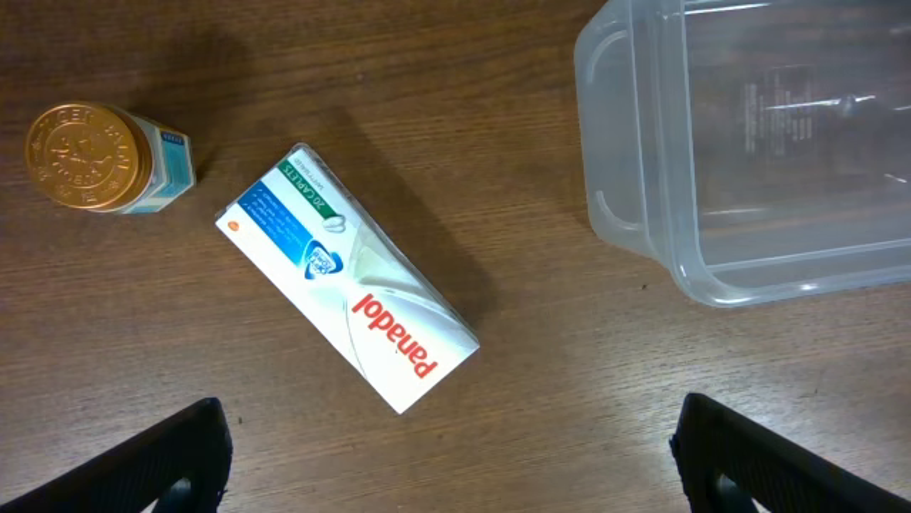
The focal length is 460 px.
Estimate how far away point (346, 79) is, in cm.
22.0
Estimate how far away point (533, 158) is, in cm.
23.5
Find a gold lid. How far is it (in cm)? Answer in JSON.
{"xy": [87, 154], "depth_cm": 16.5}
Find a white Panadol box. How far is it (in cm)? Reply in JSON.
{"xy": [295, 223], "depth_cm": 19.7}
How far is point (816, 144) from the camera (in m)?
0.250
